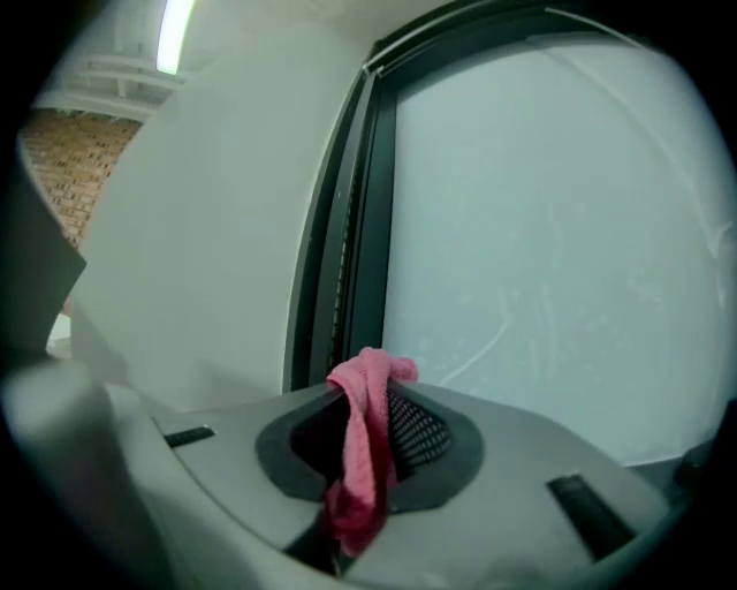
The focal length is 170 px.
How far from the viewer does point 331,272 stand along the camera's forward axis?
18.4 centimetres

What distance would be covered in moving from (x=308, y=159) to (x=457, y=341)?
362mm

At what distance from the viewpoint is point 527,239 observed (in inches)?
5.12

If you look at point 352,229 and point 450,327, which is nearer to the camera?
point 450,327

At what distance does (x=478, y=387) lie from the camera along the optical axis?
14.0cm

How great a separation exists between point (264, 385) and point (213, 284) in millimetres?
150

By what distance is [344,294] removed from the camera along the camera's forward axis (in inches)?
7.15

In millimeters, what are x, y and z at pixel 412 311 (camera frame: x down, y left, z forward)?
(23, -51, 204)

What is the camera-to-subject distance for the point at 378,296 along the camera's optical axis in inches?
9.08

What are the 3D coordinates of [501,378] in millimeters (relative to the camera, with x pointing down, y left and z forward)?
(79, -121, 128)

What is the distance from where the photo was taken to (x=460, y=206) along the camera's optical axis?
0.183 m

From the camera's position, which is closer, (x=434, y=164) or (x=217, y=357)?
(x=217, y=357)

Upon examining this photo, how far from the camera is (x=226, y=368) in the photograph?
0.175m

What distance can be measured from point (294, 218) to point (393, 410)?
10.68 inches

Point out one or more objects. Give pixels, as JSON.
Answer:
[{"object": "cloth", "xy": [362, 443]}]

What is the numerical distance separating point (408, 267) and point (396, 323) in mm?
72

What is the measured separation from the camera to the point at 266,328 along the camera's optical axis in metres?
0.213
